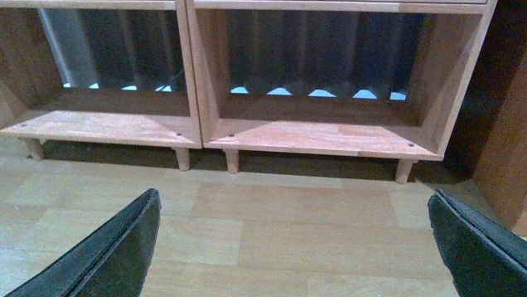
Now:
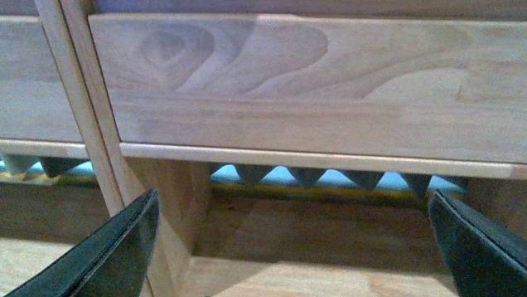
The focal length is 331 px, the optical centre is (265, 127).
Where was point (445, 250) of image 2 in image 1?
on the gripper
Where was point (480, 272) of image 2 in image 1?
on the gripper
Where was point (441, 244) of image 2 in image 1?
on the gripper
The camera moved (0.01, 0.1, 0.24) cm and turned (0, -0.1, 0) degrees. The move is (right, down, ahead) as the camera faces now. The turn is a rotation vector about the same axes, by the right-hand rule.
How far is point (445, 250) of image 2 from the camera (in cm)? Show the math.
Same point in image 1: it moves with the camera, so can't triangulate
Depth ≈ 9.3 cm
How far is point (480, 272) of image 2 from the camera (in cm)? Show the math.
Same point in image 1: it moves with the camera, so can't triangulate
Depth ≈ 8.0 cm
